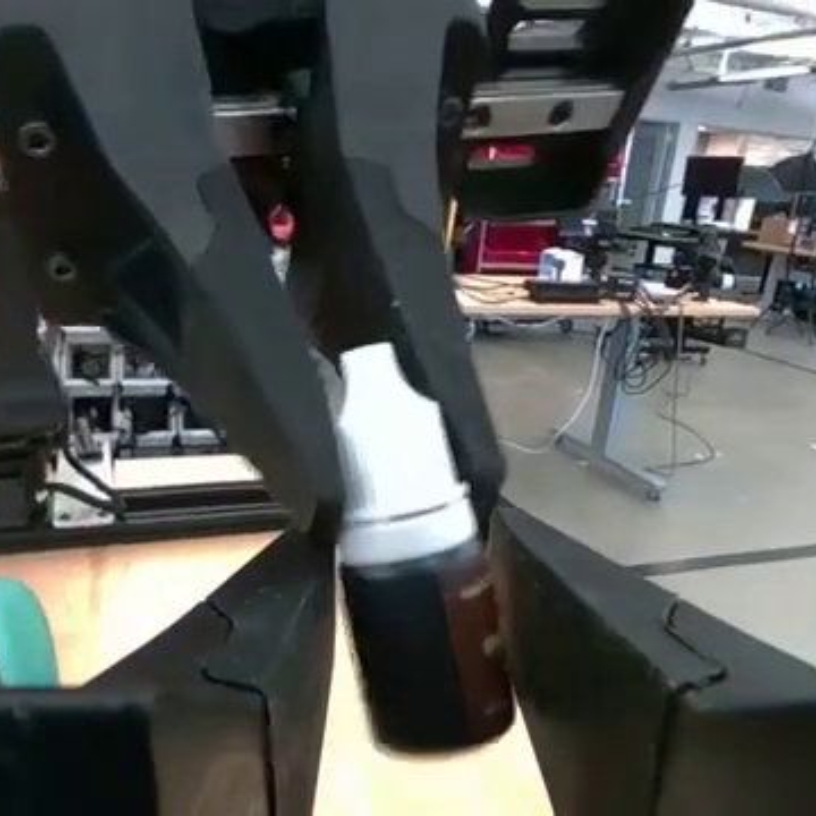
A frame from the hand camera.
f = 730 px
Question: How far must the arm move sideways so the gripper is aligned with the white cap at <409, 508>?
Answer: Left 0.2 cm.

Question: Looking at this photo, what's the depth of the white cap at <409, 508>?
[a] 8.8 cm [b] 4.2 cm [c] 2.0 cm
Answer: [a] 8.8 cm

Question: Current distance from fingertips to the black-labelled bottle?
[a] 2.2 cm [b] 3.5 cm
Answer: [a] 2.2 cm

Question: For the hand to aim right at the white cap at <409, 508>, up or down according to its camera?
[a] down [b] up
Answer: [b] up

